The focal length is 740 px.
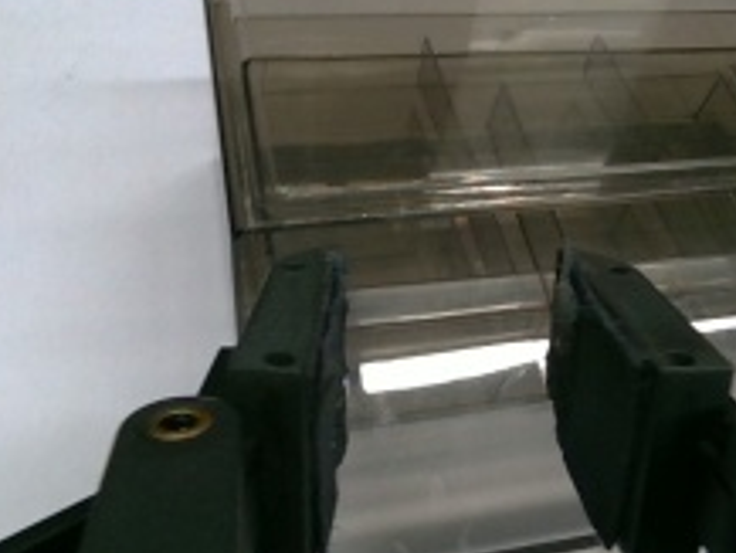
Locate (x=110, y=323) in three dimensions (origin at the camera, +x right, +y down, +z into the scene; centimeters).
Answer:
(-8.9, 1.7, 25.9)

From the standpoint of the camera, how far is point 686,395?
2.96 inches

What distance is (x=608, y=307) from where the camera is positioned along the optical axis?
0.091 m

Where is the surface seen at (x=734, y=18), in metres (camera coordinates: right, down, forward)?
(0.148, -0.104, 0.293)

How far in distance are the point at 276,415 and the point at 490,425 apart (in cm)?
17.4

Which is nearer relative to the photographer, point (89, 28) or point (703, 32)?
point (703, 32)

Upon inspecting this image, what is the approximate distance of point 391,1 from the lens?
0.258 m

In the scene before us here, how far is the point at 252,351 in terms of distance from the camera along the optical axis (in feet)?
0.274

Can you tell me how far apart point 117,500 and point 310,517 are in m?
0.027

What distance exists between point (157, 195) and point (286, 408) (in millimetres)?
235

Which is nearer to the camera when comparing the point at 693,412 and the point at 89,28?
the point at 693,412

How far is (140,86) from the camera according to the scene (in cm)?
33.6

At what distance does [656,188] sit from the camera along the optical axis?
17.5 centimetres

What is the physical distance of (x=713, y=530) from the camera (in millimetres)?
73

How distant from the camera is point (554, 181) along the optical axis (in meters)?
0.172

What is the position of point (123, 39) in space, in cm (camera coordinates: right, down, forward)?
(-11.4, -11.1, 35.5)

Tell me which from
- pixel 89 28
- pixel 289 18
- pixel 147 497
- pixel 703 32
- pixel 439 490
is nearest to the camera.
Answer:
pixel 147 497

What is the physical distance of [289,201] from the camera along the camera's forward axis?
0.160 meters

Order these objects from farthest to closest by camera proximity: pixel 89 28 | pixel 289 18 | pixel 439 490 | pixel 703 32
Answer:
1. pixel 89 28
2. pixel 703 32
3. pixel 289 18
4. pixel 439 490

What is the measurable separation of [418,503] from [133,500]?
0.566 ft

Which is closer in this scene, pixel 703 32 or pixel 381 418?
pixel 381 418

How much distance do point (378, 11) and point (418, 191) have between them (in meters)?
0.119

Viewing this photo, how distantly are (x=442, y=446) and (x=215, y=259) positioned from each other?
11.1 cm
